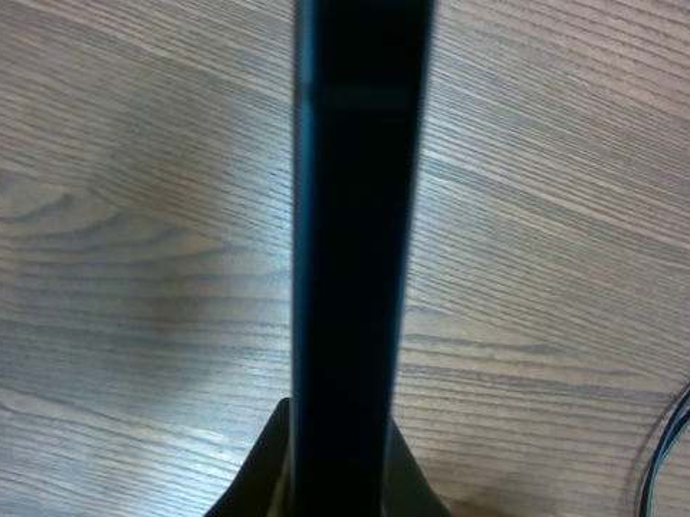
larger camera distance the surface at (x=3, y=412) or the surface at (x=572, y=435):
the surface at (x=572, y=435)
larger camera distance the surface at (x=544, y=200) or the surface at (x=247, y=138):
the surface at (x=544, y=200)
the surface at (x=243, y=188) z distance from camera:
276 millimeters
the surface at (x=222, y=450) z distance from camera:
298 millimeters
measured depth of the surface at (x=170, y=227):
270 millimeters
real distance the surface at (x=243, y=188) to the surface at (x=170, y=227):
49 millimeters
